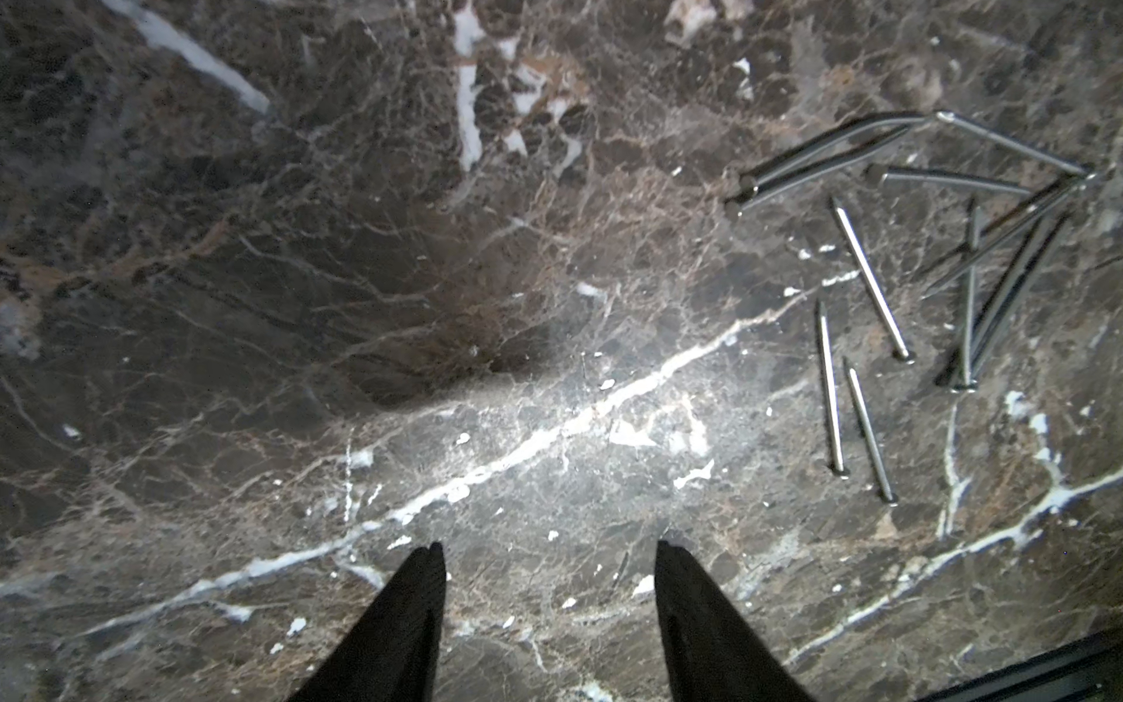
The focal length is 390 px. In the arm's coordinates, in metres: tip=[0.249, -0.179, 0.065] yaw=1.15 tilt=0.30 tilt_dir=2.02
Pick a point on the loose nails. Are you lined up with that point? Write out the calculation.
Loose nails: pixel (972, 260)
Where the gripper would land: (524, 452)
Gap right in the image ≈ 0.174 m
Gap up in the image ≈ 0.062 m
Image right, in the arm's axes = (cos(yaw), sin(yaw)) = (cos(1.15), sin(1.15)) = (0.408, 0.913)
Image up, in the arm's axes = (-sin(yaw), cos(yaw)) = (-0.913, 0.408)
Move = gap right × image right + gap up × image up = 0.174 × (0.408, 0.913) + 0.062 × (-0.913, 0.408) = (0.014, 0.184) m
Goal = tip + move = (0.249, -0.179) + (0.014, 0.184) = (0.263, 0.005) m
Length of the move = √(0.014² + 0.184²) = 0.185 m
Lined up (within 0.02 m)? 0.185 ≥ 0.02, so no
